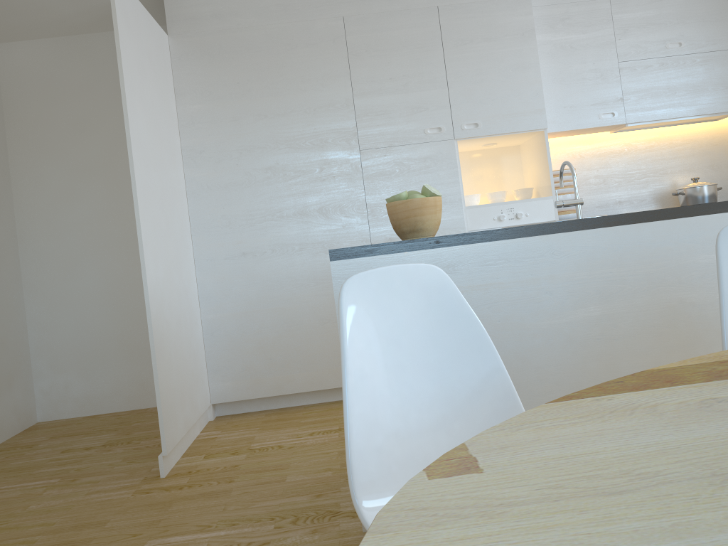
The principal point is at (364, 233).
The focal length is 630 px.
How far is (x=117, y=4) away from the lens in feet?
9.81

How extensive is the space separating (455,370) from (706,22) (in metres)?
4.03

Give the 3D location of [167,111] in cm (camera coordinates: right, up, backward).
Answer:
(-115, 71, -368)

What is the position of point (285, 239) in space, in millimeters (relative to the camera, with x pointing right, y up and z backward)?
(-488, -41, -3910)

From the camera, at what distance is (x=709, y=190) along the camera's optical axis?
14.1ft

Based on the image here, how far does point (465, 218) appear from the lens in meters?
3.97

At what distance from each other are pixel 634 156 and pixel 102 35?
395cm

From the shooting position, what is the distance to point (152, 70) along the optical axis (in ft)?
11.4

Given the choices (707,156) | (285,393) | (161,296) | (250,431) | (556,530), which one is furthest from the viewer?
(707,156)

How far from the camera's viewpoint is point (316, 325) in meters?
3.90

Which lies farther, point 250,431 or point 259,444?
point 250,431

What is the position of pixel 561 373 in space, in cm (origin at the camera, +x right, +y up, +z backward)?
(67, -48, -213)

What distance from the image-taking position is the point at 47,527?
248cm

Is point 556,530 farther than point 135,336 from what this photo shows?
No

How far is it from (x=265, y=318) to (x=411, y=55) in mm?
1883

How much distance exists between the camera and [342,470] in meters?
2.71

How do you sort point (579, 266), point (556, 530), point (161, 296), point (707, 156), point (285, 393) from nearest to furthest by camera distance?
point (556, 530)
point (579, 266)
point (161, 296)
point (285, 393)
point (707, 156)

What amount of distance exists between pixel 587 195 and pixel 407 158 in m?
1.51

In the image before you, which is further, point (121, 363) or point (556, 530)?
point (121, 363)

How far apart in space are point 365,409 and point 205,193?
3.01 m

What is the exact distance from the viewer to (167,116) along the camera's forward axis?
12.0ft

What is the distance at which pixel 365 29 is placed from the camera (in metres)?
3.96

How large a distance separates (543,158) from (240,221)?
6.50ft
